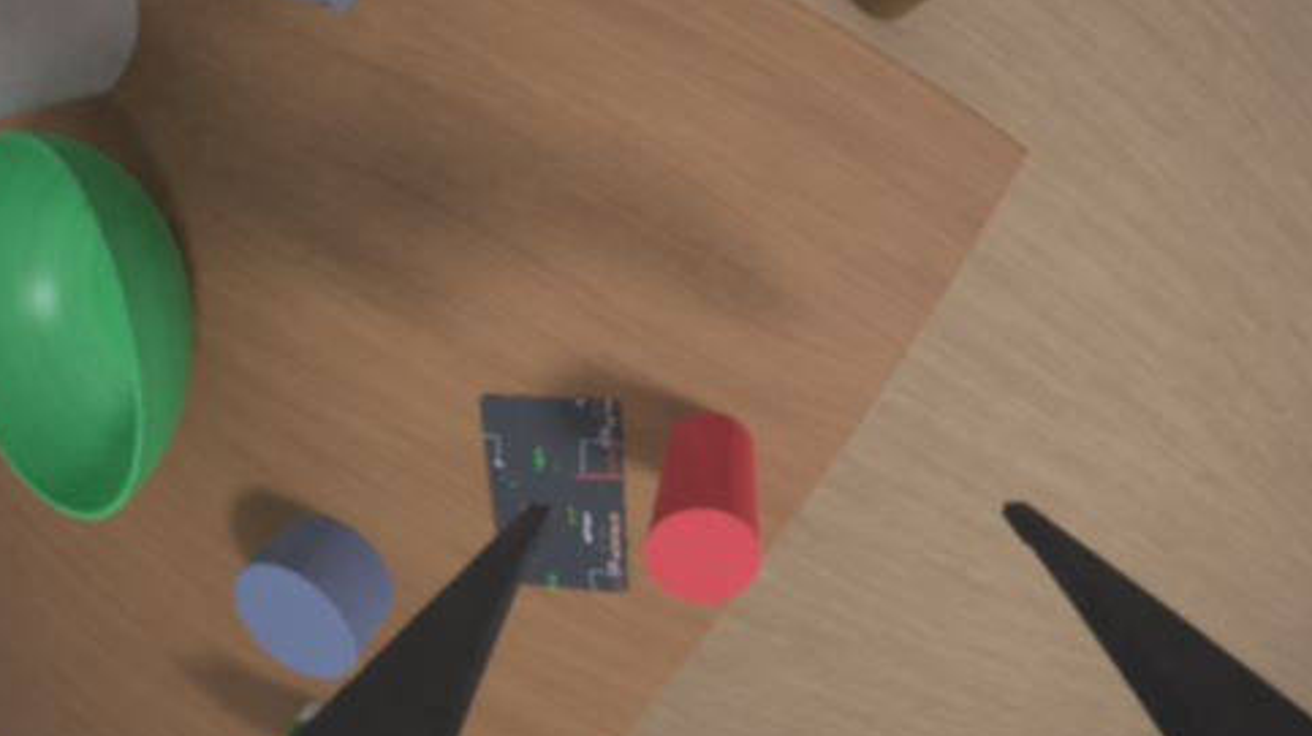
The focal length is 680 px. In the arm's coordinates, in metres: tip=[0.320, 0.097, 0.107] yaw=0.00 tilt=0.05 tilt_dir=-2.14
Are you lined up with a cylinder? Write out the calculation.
Cylinder: at (704, 511)
Spot straight below the gripper: (767, 385)
Offset right in the picture: about -0.020 m
Offset up in the picture: about -0.011 m
Picture right, in the arm's axes = (cos(yaw), sin(yaw)) = (cos(0.00), sin(0.00)) = (1.000, 0.000)
Picture up, in the arm's axes = (-sin(yaw), cos(yaw)) = (0.000, 1.000)
Move = offset right * picture right + offset up * picture up = -0.020 * (1.000, 0.000) + (-0.011) * (0.000, 1.000) = (-0.020, -0.011) m
Target = tip + move = (0.320, 0.097) + (-0.020, -0.011) = (0.300, 0.086) m
Length of the move = sqrt((-0.020)^2 + (-0.011)^2) = 0.023 m
Lined up (within 0.02 m)? 0.023 >= 0.02, so no
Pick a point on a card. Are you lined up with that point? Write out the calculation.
Card: at (569, 473)
Spot straight below the gripper: (767, 385)
Offset right in the picture: about -0.073 m
Offset up in the picture: about -0.036 m
Picture right, in the arm's axes = (cos(yaw), sin(yaw)) = (cos(0.00), sin(0.00)) = (1.000, 0.000)
Picture up, in the arm's axes = (-sin(yaw), cos(yaw)) = (0.000, 1.000)
Move = offset right * picture right + offset up * picture up = -0.073 * (1.000, 0.000) + (-0.036) * (0.000, 1.000) = (-0.073, -0.036) m
Target = tip + move = (0.320, 0.097) + (-0.073, -0.036) = (0.247, 0.061) m
Length of the move = sqrt((-0.073)^2 + (-0.036)^2) = 0.081 m
Lined up (within 0.02 m)? 0.081 >= 0.02, so no
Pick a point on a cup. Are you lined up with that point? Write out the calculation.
Cup: at (36, 47)
Spot straight below the gripper: (767, 385)
Offset right in the picture: about -0.266 m
Offset up in the picture: about 0.145 m
Picture right, in the arm's axes = (cos(yaw), sin(yaw)) = (cos(0.00), sin(0.00)) = (1.000, 0.000)
Picture up, in the arm's axes = (-sin(yaw), cos(yaw)) = (0.000, 1.000)
Move = offset right * picture right + offset up * picture up = -0.266 * (1.000, 0.000) + 0.145 * (0.000, 1.000) = (-0.266, 0.145) m
Target = tip + move = (0.320, 0.097) + (-0.266, 0.145) = (0.054, 0.242) m
Length of the move = sqrt((-0.266)^2 + 0.145^2) = 0.303 m
Lined up (within 0.02 m)? 0.303 >= 0.02, so no
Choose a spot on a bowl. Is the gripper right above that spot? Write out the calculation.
Bowl: at (66, 316)
Spot straight below the gripper: (767, 385)
Offset right in the picture: about -0.334 m
Offset up in the picture: about 0.029 m
Picture right, in the arm's axes = (cos(yaw), sin(yaw)) = (cos(0.00), sin(0.00)) = (1.000, 0.000)
Picture up, in the arm's axes = (-sin(yaw), cos(yaw)) = (0.000, 1.000)
Move = offset right * picture right + offset up * picture up = -0.334 * (1.000, 0.000) + 0.029 * (0.000, 1.000) = (-0.334, 0.029) m
Target = tip + move = (0.320, 0.097) + (-0.334, 0.029) = (-0.014, 0.126) m
Length of the move = sqrt((-0.334)^2 + 0.029^2) = 0.335 m
Lined up (within 0.02 m)? 0.335 >= 0.02, so no
